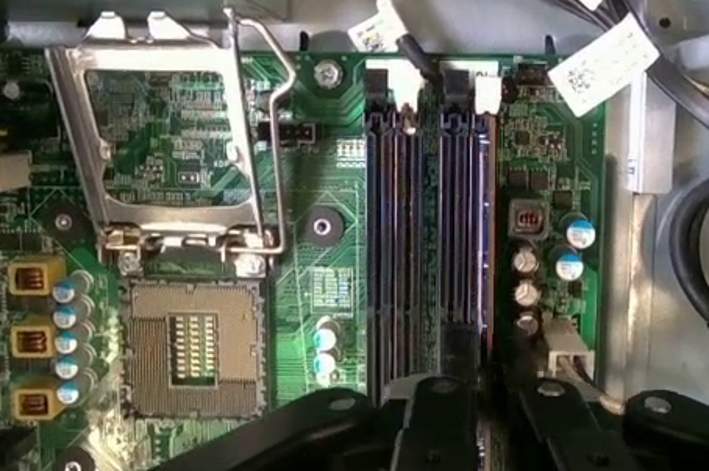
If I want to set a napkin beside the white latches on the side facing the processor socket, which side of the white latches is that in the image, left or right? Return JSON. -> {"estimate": "left"}
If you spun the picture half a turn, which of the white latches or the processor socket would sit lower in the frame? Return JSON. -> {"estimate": "the white latches"}
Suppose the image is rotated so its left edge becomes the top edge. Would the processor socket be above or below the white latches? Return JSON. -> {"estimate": "above"}
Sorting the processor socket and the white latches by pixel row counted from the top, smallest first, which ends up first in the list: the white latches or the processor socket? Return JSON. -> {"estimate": "the white latches"}
